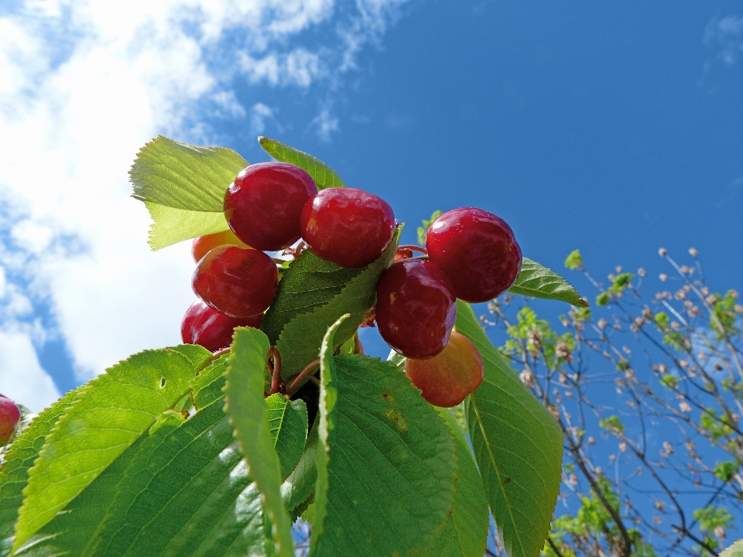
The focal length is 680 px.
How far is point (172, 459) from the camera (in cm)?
13.6
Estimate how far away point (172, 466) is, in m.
0.135
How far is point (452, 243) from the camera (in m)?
0.175
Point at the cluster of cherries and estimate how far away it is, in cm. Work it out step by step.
Location: (353, 241)
Edge pixels: (197, 239), (494, 297)
Apparent size = √((494 - 197)² + (297 - 239)²) = 303 px
Real size ≈ 7.8 cm
Depth = focal length × real size / apparent size = 680 × 7.8 / 303 = 17.5 cm
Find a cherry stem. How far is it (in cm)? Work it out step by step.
Location: (274, 370)
Edge pixels: (273, 346), (275, 393)
Apparent size = √((275 - 273)² + (393 - 346)²) = 47 px
Real size ≈ 1.1 cm
Depth = focal length × real size / apparent size = 680 × 1.1 / 47 = 15.9 cm
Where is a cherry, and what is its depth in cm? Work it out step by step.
Location: (415, 308)
Edge pixels: (409, 259), (422, 357)
Apparent size = √((422 - 409)² + (357 - 259)²) = 99 px
Real size ≈ 2.4 cm
Depth = focal length × real size / apparent size = 680 × 2.4 / 99 = 16.5 cm
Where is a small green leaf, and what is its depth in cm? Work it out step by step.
Location: (102, 429)
Edge pixels: (15, 544), (192, 346)
Apparent size = √((192 - 15)² + (544 - 346)²) = 266 px
Real size ≈ 5.4 cm
Depth = focal length × real size / apparent size = 680 × 5.4 / 266 = 13.8 cm
